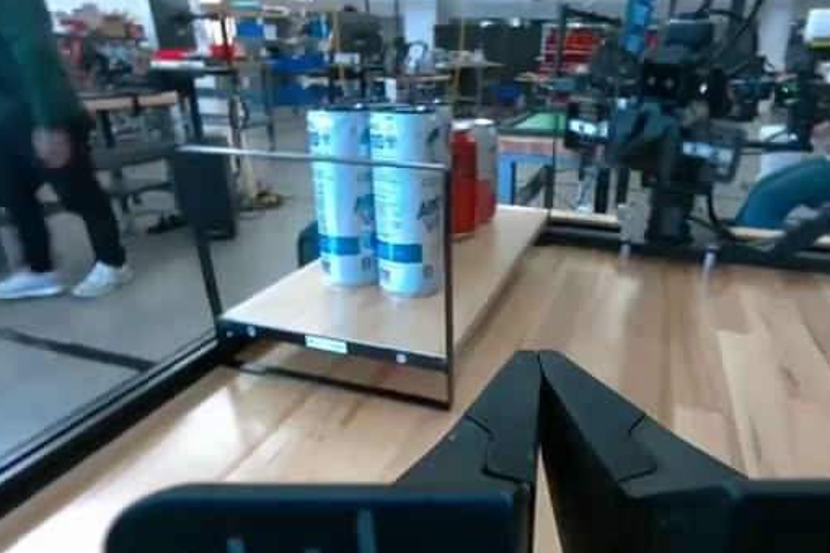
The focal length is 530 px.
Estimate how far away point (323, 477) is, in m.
0.325
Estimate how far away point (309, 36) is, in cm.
378.1
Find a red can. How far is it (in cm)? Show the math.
Position in the image: (485, 134)
Edge pixels: (485, 119), (490, 220)
Size in the image = √((490 − 485)² + (220 − 119)²) = 101 px
True size ≈ 12.4 cm
Depth = focal length × true size / size in the image = 530 × 12.4 / 101 = 65.1 cm
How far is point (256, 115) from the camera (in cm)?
392.1
